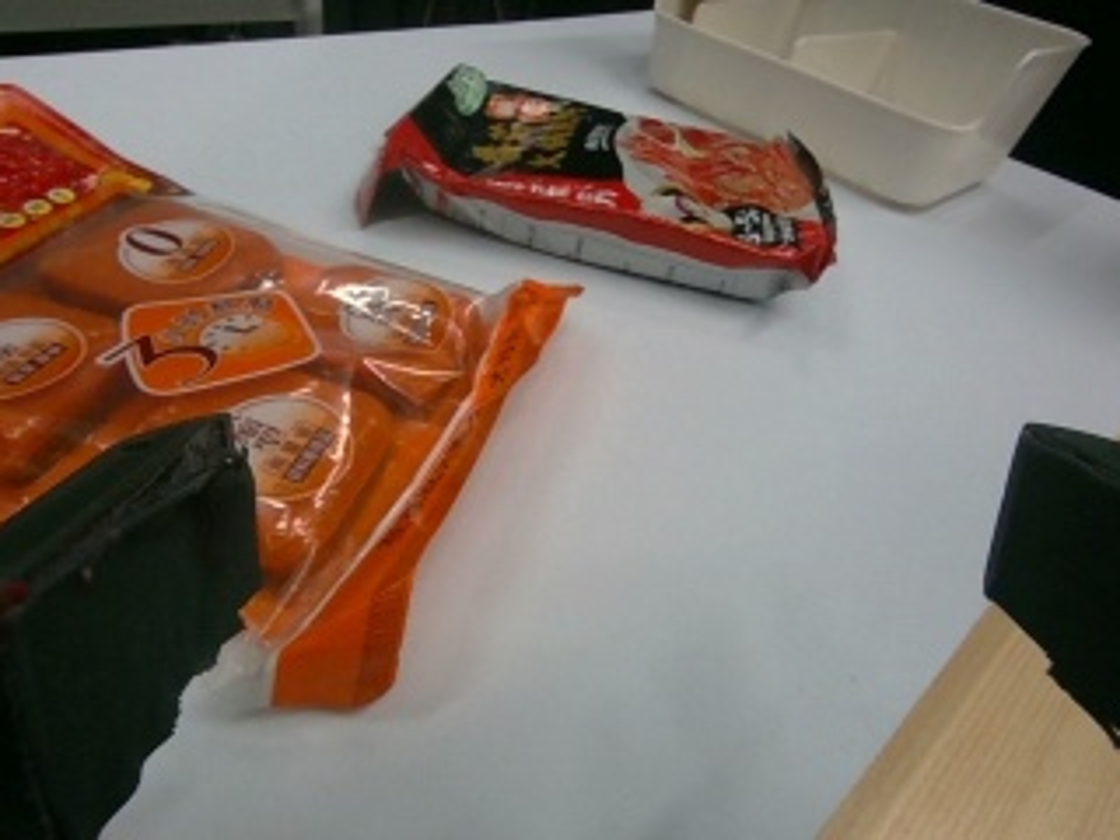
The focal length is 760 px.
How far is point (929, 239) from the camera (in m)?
0.413
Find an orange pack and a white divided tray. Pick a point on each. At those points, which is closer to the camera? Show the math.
Orange pack: pixel (141, 309), depth: about 22.4 cm
White divided tray: pixel (908, 82), depth: about 51.4 cm
Compare the depths: 22.4 < 51.4
Closer to the camera: orange pack
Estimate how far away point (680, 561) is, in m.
0.215
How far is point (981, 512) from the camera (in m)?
0.252
